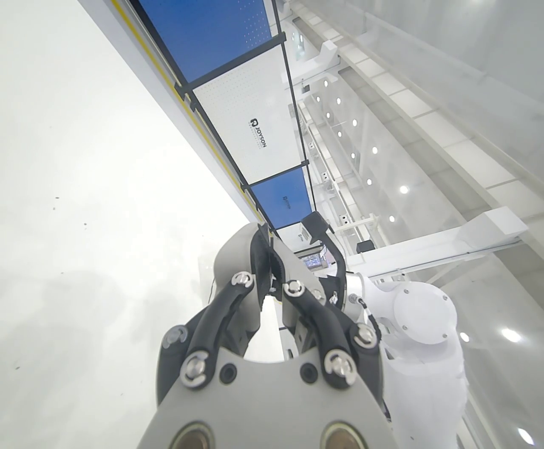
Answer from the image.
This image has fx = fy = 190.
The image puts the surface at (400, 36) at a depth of 2.95 m.
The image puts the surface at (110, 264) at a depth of 0.19 m.
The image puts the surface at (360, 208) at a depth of 4.54 m.
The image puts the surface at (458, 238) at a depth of 2.32 m.
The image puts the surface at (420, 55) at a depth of 2.74 m.
